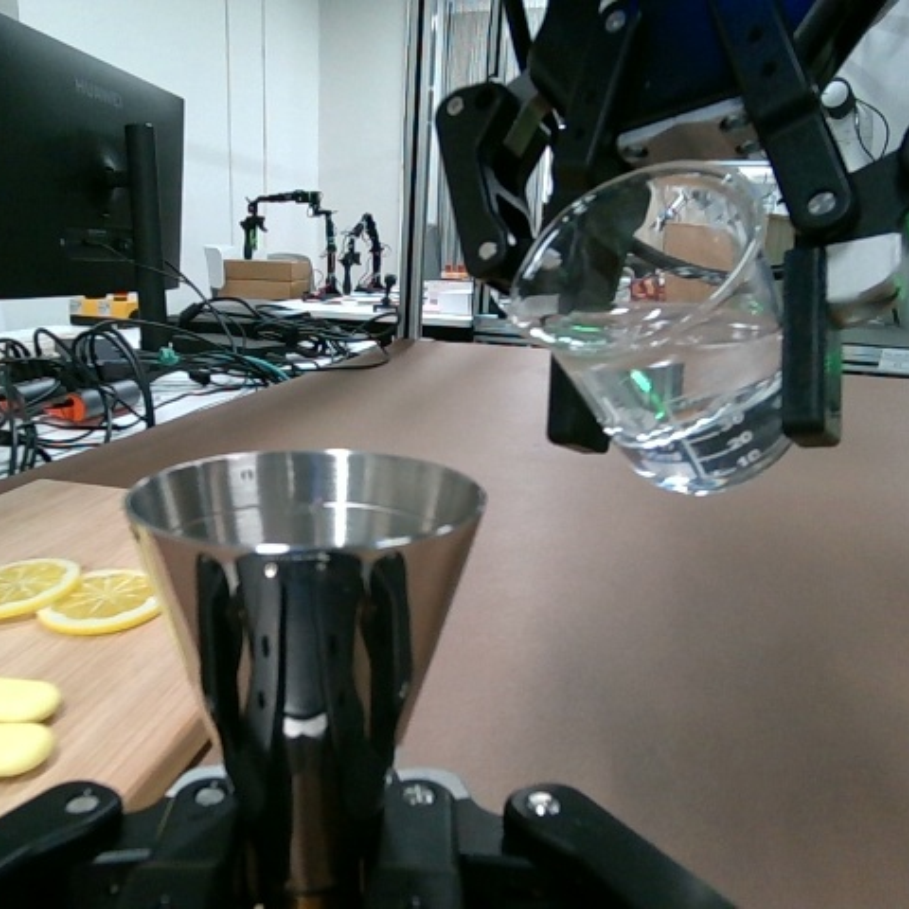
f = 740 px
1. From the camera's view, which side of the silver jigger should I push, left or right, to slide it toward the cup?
left
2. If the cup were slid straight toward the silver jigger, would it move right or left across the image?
left
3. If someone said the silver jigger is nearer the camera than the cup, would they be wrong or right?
right
